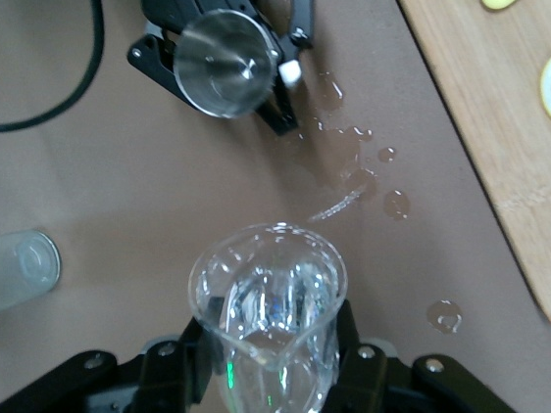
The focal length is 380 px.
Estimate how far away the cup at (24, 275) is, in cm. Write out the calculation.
Actual size ~ 6.9 cm
Edges: (24, 231), (24, 300)
Size in the image = 300 - 231 = 69 px
Depth = focal length * actual size / size in the image = 380 * 6.9 / 69 = 38.0 cm
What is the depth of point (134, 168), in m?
0.363
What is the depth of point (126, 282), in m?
0.379
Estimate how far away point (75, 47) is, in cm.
36.8
